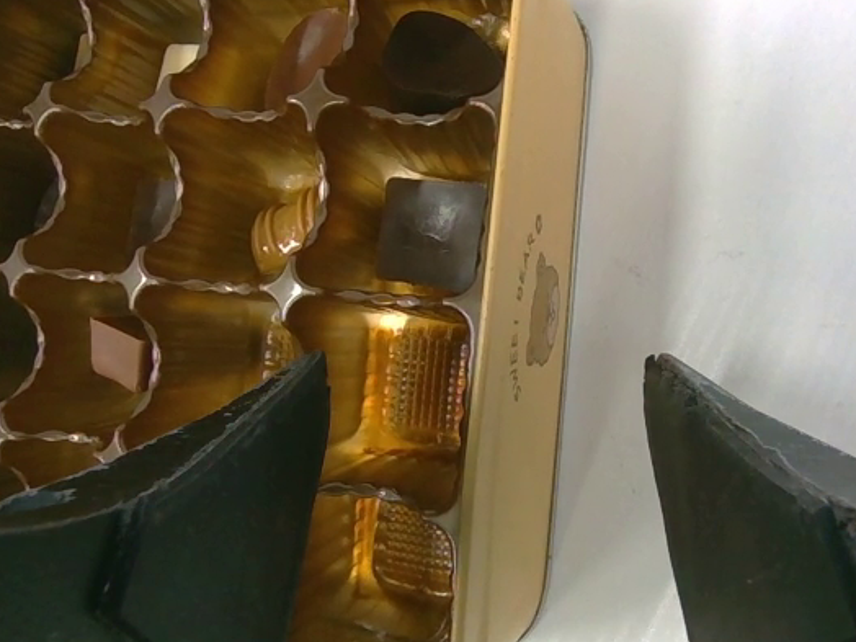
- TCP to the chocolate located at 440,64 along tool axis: 3 inches
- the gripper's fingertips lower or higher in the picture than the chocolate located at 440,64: lower
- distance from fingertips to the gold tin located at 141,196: 4 inches
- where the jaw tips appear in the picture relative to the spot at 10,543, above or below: above
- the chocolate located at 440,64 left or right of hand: left
